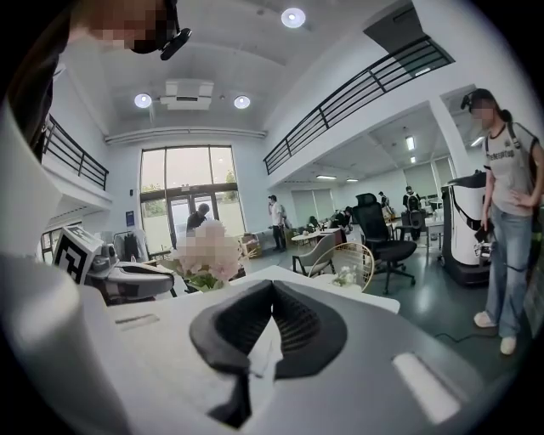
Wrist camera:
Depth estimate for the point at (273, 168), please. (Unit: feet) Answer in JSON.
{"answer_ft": 17.1}
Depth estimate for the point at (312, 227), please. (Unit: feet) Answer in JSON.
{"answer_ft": 21.2}
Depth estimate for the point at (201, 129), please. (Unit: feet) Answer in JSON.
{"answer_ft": 13.1}
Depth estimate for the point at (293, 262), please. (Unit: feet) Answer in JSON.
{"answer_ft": 4.5}
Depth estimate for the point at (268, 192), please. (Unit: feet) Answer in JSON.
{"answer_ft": 18.4}
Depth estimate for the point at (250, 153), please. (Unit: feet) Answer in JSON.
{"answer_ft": 17.5}
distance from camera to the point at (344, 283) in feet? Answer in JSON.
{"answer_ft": 2.6}
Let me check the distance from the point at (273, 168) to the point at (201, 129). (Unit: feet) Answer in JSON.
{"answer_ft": 10.9}
